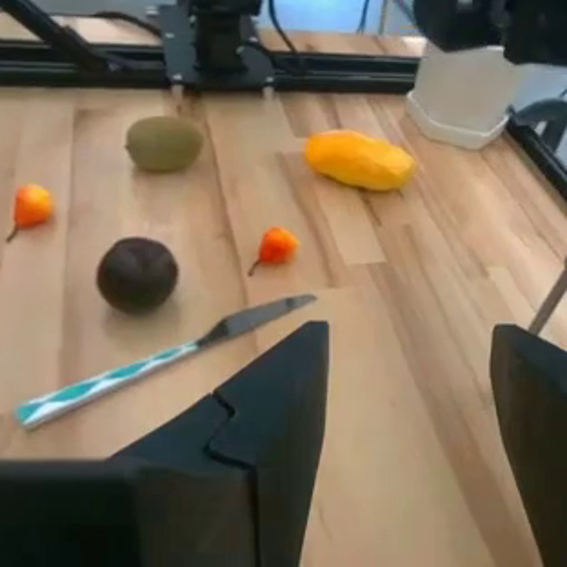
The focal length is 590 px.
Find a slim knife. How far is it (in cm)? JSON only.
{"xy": [66, 400], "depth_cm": 38.0}
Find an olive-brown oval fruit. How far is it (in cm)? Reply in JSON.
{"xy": [139, 264], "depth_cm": 43.0}
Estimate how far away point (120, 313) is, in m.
0.450
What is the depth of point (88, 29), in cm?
75.9
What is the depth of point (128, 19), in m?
0.796
